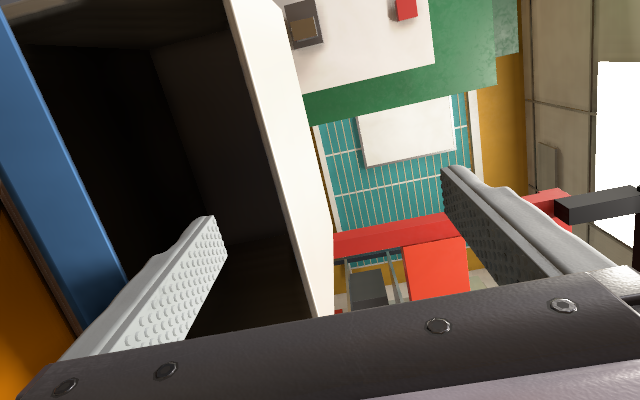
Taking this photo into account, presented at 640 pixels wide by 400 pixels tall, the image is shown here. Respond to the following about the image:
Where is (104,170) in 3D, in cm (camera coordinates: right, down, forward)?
(-19.6, -2.7, 34.2)

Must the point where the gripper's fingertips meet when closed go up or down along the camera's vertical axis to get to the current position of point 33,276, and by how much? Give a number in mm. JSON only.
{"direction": "down", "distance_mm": 21}

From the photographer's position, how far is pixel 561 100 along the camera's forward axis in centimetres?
381.5

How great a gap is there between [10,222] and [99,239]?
3.2 centimetres

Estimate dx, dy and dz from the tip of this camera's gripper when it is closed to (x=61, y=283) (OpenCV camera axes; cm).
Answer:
(-9.0, 2.1, -6.0)

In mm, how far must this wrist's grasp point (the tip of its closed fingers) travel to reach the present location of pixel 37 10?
201

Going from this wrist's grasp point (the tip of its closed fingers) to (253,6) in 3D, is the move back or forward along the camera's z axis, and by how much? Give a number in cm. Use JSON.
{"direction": "forward", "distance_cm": 8.4}

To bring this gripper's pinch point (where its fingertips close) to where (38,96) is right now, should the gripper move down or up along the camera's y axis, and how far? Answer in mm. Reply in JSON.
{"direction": "up", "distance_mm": 39}

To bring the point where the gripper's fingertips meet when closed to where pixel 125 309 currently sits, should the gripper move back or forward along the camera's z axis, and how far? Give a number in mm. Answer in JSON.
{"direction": "back", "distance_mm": 69}

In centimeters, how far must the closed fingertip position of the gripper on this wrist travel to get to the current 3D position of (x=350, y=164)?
472.4

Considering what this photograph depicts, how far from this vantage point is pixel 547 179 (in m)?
4.313

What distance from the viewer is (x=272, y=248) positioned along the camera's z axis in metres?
0.523

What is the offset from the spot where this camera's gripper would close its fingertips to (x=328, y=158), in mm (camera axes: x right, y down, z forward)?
(106, -542, 4679)

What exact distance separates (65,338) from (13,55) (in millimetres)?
104

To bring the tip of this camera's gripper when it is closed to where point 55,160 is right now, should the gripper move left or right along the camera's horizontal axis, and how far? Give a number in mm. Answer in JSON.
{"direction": "left", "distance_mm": 90}

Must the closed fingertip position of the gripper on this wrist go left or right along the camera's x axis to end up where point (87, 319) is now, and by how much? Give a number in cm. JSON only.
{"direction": "left", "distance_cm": 8.6}

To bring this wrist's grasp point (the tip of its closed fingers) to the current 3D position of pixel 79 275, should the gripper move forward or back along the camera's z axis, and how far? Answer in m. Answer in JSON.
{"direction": "back", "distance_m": 0.056}

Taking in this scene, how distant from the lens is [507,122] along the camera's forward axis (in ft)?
15.302

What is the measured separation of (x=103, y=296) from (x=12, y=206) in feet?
0.135

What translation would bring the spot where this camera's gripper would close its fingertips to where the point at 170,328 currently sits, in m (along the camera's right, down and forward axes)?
(-0.055, 0.037, -0.056)
